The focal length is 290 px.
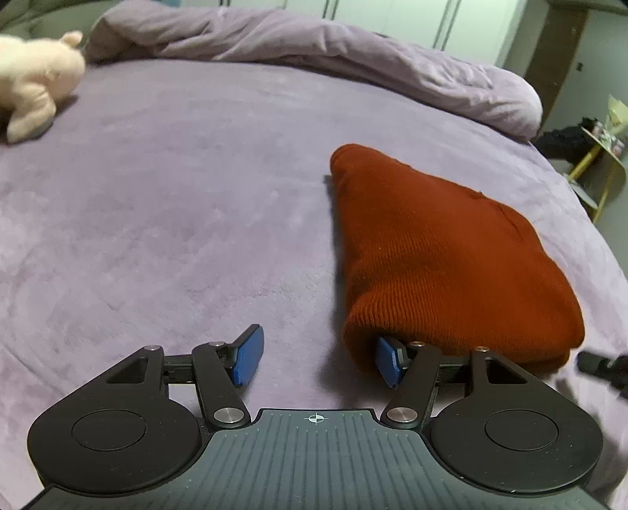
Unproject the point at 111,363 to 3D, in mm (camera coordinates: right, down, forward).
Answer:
(-131, 66, 147)

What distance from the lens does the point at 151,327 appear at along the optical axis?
6.74 inches

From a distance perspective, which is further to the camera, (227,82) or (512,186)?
(227,82)

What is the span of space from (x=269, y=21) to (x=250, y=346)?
91.2cm

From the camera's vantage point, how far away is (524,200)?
0.418m

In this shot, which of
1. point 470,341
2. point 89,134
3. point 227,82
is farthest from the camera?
point 227,82

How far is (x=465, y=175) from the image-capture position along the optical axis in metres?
0.413

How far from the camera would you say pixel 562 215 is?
0.421 m

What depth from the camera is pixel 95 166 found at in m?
0.273

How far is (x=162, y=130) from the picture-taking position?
1.149 feet

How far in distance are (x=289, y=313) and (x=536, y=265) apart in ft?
0.688

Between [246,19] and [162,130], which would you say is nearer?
[162,130]

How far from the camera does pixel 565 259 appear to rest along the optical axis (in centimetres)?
32.3

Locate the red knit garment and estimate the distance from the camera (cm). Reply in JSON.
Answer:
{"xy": [443, 255], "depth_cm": 17.0}

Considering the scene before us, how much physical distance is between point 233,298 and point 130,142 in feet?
0.969

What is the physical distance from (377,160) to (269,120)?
0.233 meters

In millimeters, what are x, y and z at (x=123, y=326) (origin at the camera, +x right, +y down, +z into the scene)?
(-130, 45, 165)

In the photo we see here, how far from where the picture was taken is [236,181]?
29.3 cm
